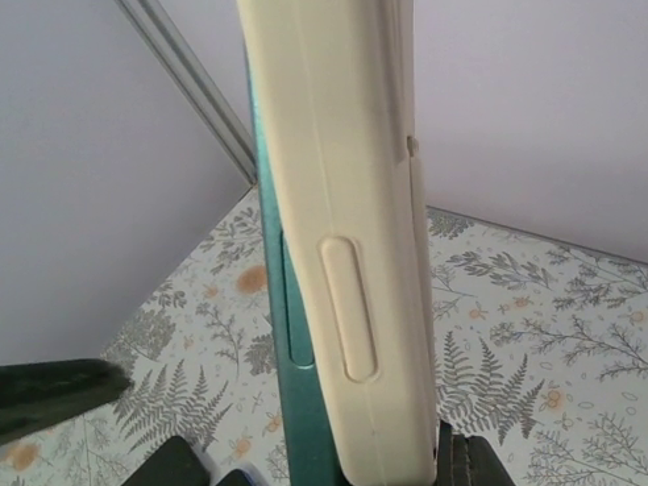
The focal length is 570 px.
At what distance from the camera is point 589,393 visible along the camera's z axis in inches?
15.38

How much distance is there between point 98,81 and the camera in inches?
26.46

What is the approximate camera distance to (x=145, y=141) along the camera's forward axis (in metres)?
0.724

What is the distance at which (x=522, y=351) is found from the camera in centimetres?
43.9

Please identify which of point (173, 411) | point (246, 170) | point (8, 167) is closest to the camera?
point (173, 411)

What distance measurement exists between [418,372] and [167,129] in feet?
2.357

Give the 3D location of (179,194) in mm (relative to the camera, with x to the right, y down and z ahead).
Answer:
(-180, -61, 769)

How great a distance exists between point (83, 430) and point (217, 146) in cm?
37.9

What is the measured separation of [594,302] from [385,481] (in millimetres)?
424

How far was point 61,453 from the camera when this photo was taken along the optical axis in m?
0.597

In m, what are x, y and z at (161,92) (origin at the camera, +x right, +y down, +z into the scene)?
(-0.188, -0.177, 0.721)

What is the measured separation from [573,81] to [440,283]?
0.742 ft

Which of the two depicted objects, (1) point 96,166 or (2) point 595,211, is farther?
(1) point 96,166

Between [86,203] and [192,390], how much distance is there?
10.40 inches

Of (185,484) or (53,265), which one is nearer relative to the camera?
(185,484)

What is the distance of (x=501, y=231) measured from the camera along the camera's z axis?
53.3cm

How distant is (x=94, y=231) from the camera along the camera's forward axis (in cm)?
71.0

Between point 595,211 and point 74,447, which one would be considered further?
point 74,447

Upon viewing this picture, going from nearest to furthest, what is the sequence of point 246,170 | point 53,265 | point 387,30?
point 387,30 < point 53,265 < point 246,170

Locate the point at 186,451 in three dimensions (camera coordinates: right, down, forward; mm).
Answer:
(-120, 185, 519)

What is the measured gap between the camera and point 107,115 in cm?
68.7

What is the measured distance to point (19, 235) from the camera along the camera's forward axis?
65.9 cm

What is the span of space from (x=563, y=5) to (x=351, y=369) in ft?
1.106
